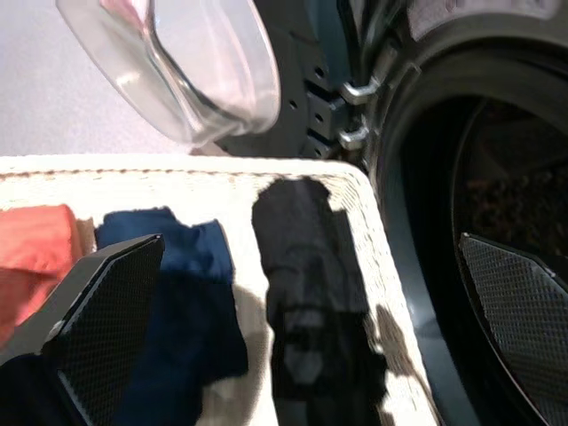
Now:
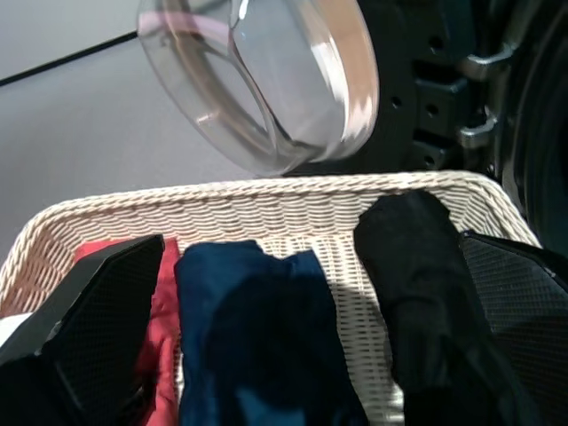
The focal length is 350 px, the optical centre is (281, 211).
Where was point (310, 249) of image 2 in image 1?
[215, 219]
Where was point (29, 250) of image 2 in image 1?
out of view
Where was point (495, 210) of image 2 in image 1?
[361, 198]
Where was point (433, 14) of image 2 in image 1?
[317, 51]
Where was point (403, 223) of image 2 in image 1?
[289, 205]
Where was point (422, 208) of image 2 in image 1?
[305, 193]
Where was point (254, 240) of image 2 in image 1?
[168, 207]
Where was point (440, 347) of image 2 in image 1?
[297, 304]
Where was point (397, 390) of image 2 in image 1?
[271, 329]
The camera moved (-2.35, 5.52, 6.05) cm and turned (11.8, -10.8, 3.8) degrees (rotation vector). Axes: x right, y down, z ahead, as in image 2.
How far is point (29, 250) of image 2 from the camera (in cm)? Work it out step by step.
Match in image 1: out of view, so can't triangulate
Estimated depth ≈ 32.8 cm
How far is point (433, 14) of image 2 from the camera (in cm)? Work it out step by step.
Match in image 1: (317, 51)
Lens distortion: small
Corrected for the turn = (317, 51) rotated by (-11.8, 10.8, -3.8) degrees = (373, 124)
Shift in y = 124 − 14 = 110 px
Pixels from centre = 124 − 211 = -87 px
Depth = (focal length × move down − pixels from centre × move ahead) / shift = (350 × 5.52 − (-87) × 6.05) / 110 = (1932 − (-526.35)) / 110 = 2458.35 / 110 = 22.3 cm
